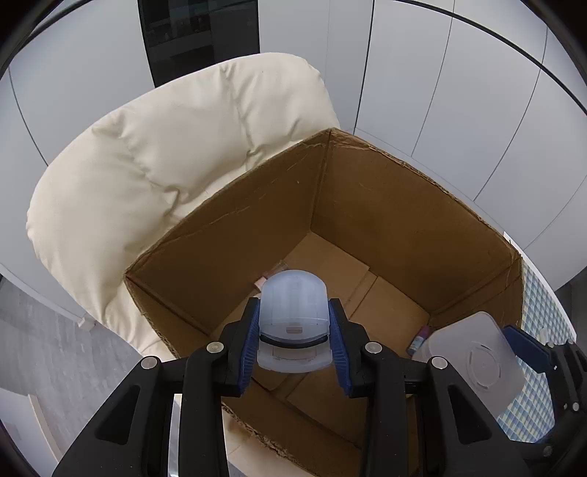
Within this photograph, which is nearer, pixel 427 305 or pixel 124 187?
pixel 124 187

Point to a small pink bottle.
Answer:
(272, 275)

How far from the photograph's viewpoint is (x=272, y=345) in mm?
108

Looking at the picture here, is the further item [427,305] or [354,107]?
[354,107]

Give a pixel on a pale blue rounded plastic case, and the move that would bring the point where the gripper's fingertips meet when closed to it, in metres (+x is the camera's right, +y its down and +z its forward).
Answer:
[294, 305], offset (0.001, -0.006, -0.018)

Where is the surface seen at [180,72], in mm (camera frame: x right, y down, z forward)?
(-329, -514, 449)

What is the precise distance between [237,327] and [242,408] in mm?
67

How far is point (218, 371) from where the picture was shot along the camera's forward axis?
0.069m

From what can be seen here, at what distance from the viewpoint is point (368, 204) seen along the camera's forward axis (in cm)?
29.4

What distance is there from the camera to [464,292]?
0.853 ft

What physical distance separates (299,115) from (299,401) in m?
0.433

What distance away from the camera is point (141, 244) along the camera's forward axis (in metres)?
0.227

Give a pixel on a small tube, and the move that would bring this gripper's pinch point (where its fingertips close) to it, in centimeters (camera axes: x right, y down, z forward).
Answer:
[418,339], offset (20.5, 11.5, 17.4)

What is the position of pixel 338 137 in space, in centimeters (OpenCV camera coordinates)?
(5.7, -13.8, 25.3)

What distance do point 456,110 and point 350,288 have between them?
112.4cm

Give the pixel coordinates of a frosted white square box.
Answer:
[477, 363]

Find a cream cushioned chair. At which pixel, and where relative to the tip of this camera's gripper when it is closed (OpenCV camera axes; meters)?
(165, 154), offset (-0.159, -0.152, 0.103)

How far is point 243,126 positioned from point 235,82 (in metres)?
0.073

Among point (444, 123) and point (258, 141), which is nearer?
point (258, 141)

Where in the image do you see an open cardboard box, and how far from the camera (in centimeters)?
[385,191], 26.1 centimeters

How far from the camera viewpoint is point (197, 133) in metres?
0.253

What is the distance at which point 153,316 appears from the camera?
0.419 ft

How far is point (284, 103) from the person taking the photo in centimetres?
30.4
